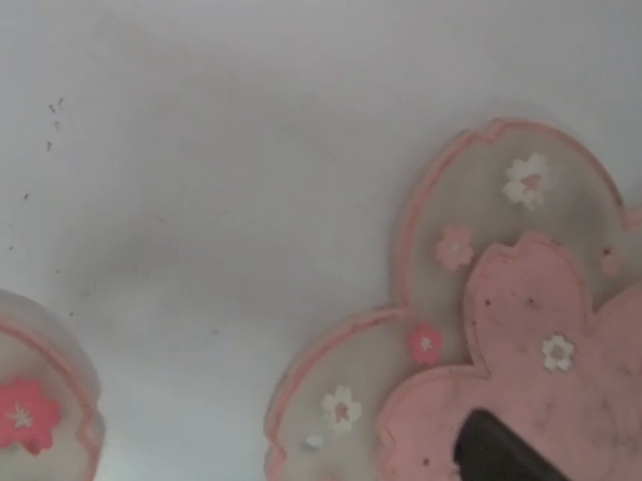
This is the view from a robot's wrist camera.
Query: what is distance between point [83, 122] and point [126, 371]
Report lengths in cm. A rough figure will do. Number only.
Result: 6
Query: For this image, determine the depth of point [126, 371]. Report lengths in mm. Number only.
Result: 121
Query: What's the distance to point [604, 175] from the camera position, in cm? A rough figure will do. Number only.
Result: 15
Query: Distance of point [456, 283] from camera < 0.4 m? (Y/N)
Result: Y
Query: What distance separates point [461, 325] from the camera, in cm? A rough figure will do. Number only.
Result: 15
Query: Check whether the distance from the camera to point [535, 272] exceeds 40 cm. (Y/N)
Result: N
